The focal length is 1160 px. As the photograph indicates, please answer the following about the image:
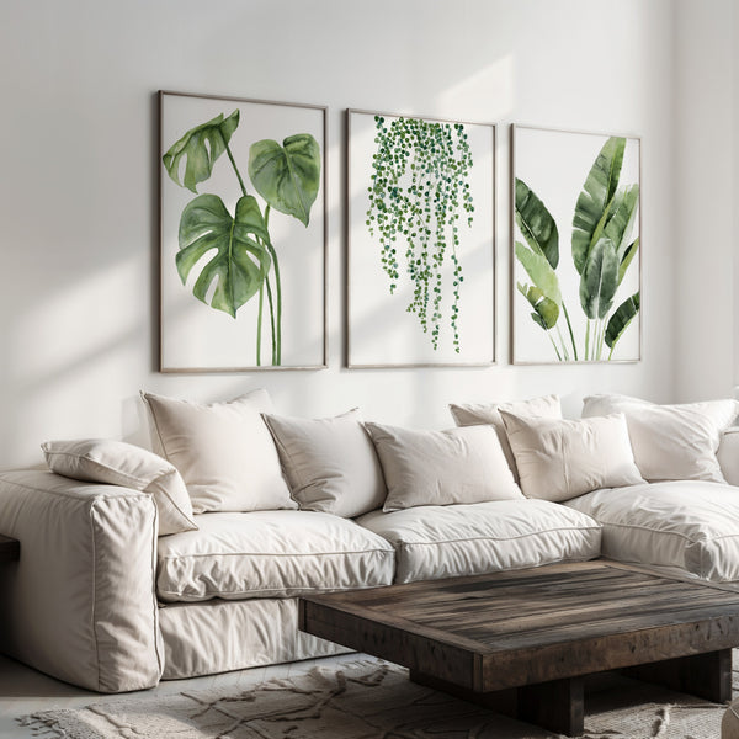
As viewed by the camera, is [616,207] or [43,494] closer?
[43,494]

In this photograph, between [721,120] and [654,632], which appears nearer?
[654,632]

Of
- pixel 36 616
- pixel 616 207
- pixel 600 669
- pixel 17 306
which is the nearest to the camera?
pixel 600 669

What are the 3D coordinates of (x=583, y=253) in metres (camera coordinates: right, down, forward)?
(1.01, -0.55, 5.46)

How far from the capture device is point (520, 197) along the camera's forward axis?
528 centimetres

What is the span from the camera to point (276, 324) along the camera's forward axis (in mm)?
4672

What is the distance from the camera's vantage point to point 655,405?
5.18 metres

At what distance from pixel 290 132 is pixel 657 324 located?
2188 millimetres

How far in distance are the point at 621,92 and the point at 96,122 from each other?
103 inches

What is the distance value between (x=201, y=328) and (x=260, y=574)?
127 centimetres

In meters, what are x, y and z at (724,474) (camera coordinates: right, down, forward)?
(1.52, 0.45, 4.93)

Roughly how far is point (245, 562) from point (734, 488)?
2097mm

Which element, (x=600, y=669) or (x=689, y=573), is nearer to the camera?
(x=600, y=669)

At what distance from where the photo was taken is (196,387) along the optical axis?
14.8ft

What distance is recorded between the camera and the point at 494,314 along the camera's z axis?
5.21 meters

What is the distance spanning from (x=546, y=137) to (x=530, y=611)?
284cm

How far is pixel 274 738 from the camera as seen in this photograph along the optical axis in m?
2.92

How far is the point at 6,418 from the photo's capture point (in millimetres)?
4133

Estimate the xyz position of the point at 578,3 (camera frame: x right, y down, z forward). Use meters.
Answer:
(0.98, -1.72, 5.43)

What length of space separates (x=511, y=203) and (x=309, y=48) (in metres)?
1.17

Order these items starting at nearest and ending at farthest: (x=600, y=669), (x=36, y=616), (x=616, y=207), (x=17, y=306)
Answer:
1. (x=600, y=669)
2. (x=36, y=616)
3. (x=17, y=306)
4. (x=616, y=207)

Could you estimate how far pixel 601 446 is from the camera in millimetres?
4723

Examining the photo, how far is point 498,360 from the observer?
524 cm
